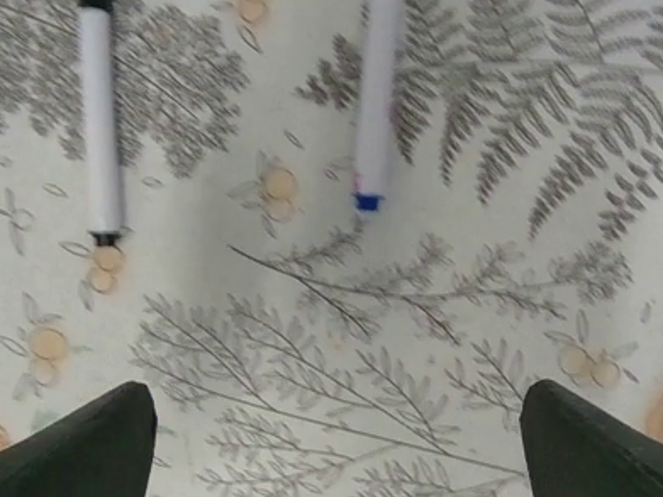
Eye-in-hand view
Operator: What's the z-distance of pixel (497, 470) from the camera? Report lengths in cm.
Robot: About 22.6 cm
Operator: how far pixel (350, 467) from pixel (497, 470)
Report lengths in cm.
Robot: About 4.7 cm
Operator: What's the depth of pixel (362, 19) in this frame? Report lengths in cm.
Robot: About 22.4 cm
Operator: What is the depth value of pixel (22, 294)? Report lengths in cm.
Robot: About 24.3 cm
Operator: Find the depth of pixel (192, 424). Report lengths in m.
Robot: About 0.238 m
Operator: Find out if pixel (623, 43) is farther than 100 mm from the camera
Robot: Yes
